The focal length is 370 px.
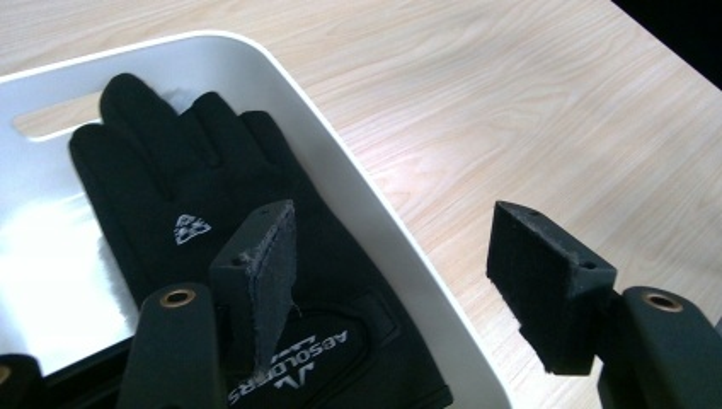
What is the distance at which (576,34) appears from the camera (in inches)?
17.89

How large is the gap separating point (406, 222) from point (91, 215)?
8.75 inches

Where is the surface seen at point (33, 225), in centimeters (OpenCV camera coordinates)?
(-20.8, 1.3, 23.3)

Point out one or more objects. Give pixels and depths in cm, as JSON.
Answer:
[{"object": "white bin", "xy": [341, 161], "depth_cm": 20.1}, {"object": "glove", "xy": [212, 222], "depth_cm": 16.8}]

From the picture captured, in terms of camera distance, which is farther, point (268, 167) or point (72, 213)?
point (72, 213)

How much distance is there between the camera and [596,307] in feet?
0.231

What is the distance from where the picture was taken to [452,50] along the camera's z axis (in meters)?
0.396

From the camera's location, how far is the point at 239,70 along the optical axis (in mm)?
231

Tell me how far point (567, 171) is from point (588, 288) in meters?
0.324

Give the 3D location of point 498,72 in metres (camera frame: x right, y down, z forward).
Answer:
(0.146, -0.142, 0.395)

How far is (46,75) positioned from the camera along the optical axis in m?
0.185

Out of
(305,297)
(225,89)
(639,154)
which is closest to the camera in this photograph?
(305,297)

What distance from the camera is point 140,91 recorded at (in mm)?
197

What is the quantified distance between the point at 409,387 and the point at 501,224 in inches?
3.56

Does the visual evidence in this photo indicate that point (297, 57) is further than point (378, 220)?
Yes

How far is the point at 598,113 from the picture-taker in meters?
0.397

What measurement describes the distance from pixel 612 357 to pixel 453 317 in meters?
0.108

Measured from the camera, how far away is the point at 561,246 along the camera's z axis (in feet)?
0.246
